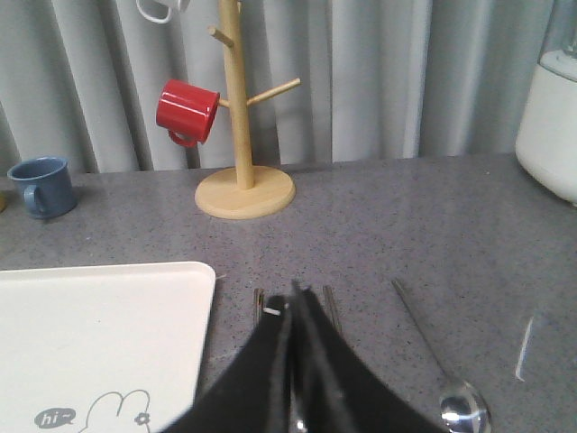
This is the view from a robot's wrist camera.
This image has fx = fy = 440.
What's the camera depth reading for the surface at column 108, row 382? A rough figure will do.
Somewhere near 39 cm.
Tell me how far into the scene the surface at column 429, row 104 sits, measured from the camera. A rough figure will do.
I'd say 73 cm.
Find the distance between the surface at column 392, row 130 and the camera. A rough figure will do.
The surface at column 392, row 130 sits about 75 cm away.
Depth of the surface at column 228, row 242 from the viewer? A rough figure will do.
Depth: 56 cm.
